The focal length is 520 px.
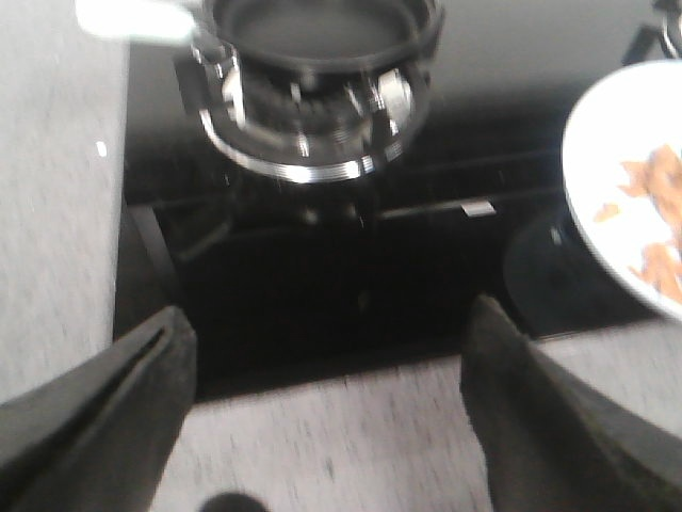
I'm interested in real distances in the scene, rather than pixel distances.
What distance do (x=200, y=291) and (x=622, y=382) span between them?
0.821 ft

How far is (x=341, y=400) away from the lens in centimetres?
28.5

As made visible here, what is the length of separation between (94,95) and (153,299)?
21.8cm

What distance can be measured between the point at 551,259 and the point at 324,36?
0.725ft

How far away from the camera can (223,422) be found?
275 mm

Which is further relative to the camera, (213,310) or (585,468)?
(213,310)

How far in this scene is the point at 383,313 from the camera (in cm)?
31.5

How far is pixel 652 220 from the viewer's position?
310 mm

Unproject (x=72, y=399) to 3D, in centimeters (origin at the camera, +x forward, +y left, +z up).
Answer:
(7.3, 3.7, -2.3)

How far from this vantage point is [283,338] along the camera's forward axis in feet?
0.992

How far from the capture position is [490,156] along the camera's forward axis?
0.403m

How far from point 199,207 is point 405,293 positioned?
0.153 meters

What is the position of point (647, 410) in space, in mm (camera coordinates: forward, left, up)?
(288, -167, -97)

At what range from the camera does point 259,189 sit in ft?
1.223

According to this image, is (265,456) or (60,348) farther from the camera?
(60,348)

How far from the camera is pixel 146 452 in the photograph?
0.090m

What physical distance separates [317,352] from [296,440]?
0.048m

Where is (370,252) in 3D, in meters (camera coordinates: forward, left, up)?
(0.343, -0.019, -0.013)

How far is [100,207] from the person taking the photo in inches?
14.32

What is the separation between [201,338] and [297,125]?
0.169 meters

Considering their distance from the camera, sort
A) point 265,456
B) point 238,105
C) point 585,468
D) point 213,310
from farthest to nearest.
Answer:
point 238,105 > point 213,310 > point 265,456 > point 585,468

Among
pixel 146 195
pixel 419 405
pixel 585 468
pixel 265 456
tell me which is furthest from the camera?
pixel 146 195

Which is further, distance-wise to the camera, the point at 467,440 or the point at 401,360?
the point at 401,360
